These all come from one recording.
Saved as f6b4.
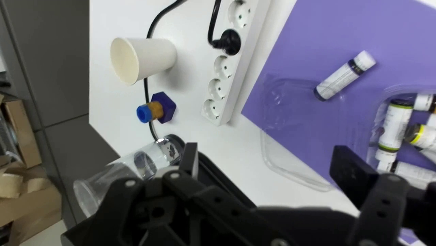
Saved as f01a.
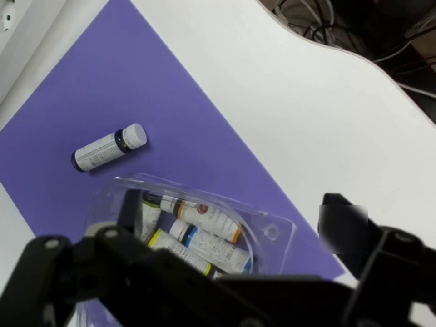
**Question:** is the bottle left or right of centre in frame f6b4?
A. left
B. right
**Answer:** B. right

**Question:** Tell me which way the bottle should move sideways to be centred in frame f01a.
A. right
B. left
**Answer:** A. right

